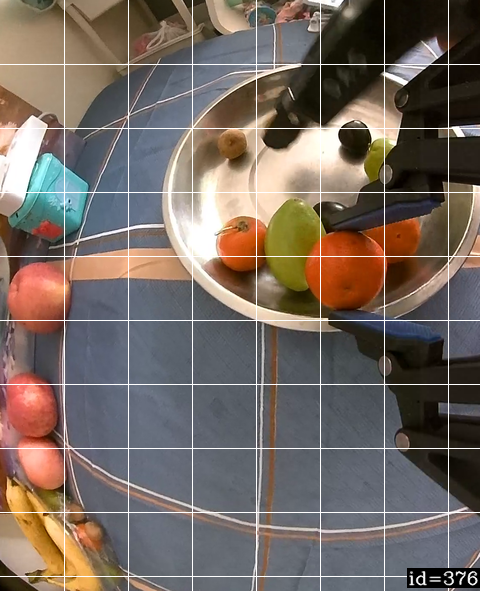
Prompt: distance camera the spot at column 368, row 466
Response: 12.6 centimetres

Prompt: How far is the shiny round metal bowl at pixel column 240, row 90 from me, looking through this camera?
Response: 18.0 centimetres

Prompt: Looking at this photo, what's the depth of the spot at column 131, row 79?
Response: 32.7 centimetres

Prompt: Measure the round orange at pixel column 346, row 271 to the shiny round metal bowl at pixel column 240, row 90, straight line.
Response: 19.4 centimetres

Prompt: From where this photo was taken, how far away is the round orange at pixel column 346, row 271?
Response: 10.3 centimetres

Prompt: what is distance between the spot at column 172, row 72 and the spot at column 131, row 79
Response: 12.5 centimetres

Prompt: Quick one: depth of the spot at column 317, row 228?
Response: 13.0 centimetres

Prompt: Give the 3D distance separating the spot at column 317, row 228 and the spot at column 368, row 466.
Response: 15.2 centimetres

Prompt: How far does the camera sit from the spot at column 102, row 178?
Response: 25.9 centimetres

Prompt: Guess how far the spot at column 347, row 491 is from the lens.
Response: 12.6 centimetres

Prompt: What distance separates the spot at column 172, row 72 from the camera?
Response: 27.8 centimetres

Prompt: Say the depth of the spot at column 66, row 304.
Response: 22.6 centimetres

